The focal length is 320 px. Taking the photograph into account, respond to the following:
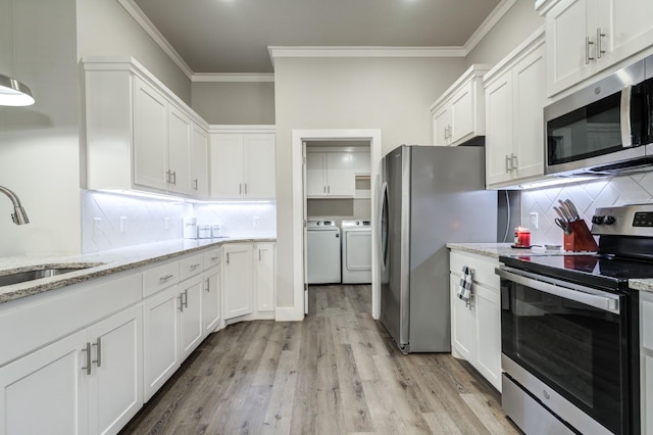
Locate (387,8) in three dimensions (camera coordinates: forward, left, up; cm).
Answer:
(283, -53, 182)

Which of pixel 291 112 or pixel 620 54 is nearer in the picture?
pixel 620 54

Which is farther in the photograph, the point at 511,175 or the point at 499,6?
the point at 499,6

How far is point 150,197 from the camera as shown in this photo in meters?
2.98

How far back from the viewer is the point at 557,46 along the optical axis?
5.63ft

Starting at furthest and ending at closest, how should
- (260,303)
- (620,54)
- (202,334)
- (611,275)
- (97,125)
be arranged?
(260,303) → (202,334) → (97,125) → (620,54) → (611,275)

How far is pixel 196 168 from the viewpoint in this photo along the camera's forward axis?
3365 mm

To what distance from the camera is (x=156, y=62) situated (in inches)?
126

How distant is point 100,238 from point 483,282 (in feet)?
8.65

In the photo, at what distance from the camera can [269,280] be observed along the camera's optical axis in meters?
3.50

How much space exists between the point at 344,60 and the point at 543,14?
2073 mm

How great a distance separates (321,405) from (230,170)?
8.81ft

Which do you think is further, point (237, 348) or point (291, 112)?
point (291, 112)

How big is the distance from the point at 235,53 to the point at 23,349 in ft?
10.9

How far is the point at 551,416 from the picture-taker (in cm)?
141

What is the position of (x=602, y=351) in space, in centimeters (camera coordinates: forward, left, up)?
(117, -99, -48)

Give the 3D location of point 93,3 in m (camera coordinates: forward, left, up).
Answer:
(2.26, 1.63, 1.49)

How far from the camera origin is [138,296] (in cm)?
176

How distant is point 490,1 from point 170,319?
354 cm

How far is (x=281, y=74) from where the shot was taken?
138 inches

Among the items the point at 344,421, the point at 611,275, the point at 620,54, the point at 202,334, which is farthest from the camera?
the point at 202,334

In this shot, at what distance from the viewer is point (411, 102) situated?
3566 mm

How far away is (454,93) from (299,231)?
201cm
